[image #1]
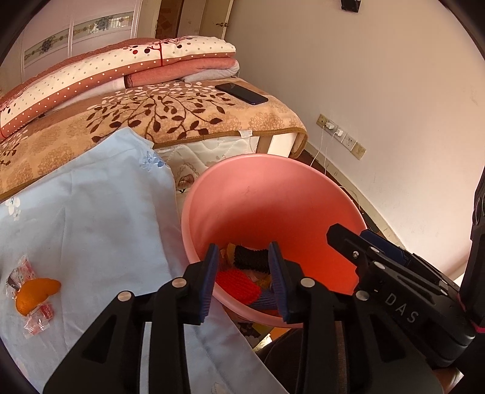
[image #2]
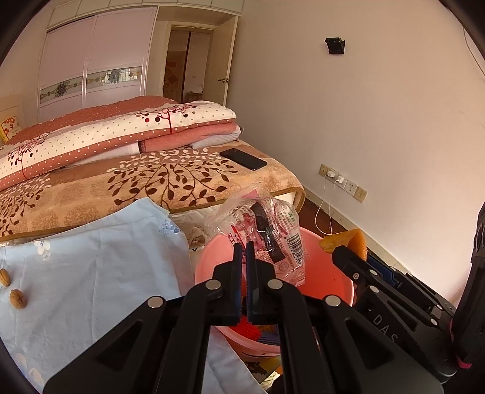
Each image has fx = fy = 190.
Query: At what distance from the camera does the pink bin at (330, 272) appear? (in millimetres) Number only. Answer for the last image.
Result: 261
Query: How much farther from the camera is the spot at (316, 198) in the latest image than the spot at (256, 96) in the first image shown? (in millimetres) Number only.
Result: 912
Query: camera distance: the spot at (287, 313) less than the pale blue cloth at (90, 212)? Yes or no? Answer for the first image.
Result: Yes
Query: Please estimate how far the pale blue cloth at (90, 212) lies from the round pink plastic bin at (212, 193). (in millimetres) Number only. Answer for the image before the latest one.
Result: 163
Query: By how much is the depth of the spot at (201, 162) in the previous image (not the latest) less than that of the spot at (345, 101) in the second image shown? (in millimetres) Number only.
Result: 558
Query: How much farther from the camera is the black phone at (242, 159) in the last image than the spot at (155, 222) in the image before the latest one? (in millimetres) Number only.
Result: 398
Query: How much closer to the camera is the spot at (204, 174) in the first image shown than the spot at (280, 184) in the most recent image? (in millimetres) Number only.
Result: 328
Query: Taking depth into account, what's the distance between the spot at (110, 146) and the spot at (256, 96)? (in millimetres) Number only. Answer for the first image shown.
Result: 398
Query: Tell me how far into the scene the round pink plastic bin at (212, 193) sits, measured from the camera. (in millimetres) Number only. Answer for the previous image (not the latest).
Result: 229
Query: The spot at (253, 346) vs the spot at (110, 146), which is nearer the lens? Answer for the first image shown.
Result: spot at (110, 146)
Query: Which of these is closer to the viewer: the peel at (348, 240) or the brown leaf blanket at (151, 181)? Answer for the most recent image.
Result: peel
